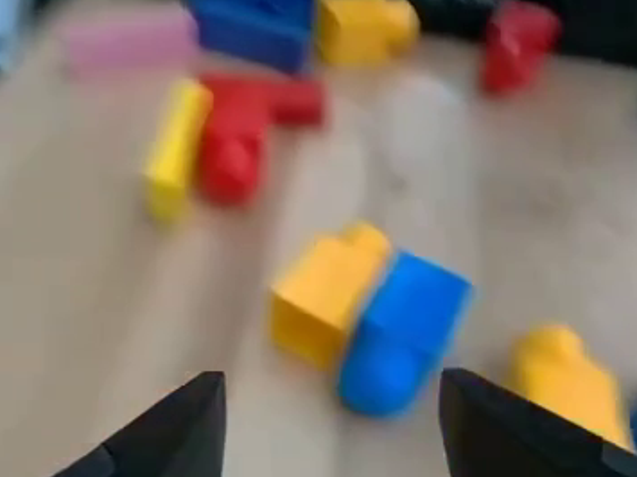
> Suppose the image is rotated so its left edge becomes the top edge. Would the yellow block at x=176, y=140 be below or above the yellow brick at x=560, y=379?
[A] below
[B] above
[B] above
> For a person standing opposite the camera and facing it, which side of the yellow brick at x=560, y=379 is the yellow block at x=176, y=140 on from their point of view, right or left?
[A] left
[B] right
[B] right
